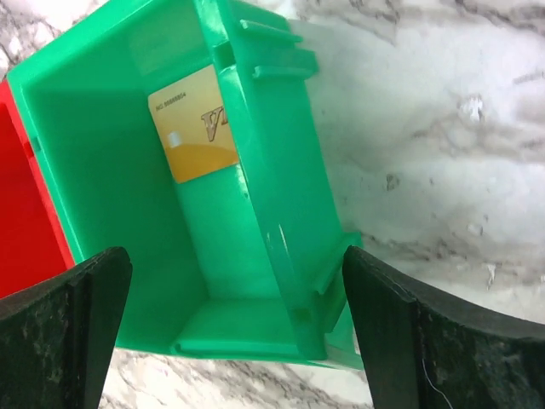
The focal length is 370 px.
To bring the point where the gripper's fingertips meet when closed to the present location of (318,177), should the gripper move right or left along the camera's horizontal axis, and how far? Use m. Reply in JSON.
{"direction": "right", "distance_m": 0.037}

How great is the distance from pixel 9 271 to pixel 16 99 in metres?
0.137

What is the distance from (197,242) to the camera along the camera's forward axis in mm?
225

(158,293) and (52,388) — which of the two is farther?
(158,293)

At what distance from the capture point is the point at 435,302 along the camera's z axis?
0.289ft

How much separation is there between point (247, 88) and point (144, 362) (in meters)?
0.277

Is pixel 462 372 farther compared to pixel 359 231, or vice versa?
pixel 359 231

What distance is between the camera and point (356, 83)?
0.172 m

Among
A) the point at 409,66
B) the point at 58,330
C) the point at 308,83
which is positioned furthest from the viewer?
the point at 308,83

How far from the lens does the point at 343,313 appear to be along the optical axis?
0.149 metres

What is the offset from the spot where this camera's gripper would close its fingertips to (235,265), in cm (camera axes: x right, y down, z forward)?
(-0.7, 1.6, 7.0)

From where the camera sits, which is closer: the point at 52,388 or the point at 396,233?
the point at 52,388

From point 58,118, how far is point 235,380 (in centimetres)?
20.7

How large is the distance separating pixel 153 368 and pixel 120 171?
0.195m

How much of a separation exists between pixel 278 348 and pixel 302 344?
29 millimetres

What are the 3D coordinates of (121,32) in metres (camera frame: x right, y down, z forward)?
(-0.058, -0.066, 0.138)

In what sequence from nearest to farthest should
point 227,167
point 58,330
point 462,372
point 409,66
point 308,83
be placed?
point 462,372 < point 58,330 < point 409,66 < point 308,83 < point 227,167

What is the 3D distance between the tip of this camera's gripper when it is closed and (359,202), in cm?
7.3

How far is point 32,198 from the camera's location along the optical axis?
25.2 centimetres

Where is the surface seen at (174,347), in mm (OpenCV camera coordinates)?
(-51, 74, 188)

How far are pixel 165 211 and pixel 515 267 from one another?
0.175m

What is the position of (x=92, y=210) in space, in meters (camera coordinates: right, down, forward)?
(-0.088, 0.003, 0.174)

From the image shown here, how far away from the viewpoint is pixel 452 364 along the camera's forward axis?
2.77 inches

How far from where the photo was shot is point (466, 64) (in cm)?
15.2

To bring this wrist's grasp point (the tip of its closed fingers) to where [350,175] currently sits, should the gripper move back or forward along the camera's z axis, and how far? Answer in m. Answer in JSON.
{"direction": "forward", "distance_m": 0.037}

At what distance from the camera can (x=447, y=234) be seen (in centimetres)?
17.3

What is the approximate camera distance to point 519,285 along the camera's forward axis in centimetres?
16.6
